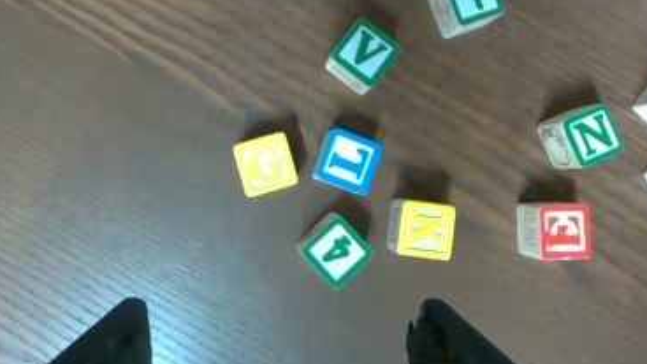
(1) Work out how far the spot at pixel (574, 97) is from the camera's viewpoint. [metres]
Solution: 0.368 m.
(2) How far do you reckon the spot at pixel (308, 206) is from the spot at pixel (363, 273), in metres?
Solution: 0.052 m.
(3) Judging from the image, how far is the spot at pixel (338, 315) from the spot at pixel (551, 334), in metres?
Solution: 0.130 m.
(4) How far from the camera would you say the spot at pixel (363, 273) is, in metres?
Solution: 0.354 m.
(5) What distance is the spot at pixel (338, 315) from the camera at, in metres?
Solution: 0.353 m.
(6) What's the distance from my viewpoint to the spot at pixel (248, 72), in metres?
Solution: 0.345 m.
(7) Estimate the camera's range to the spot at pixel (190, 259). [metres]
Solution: 0.342 m.
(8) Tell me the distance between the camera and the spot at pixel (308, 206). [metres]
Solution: 0.350 m.
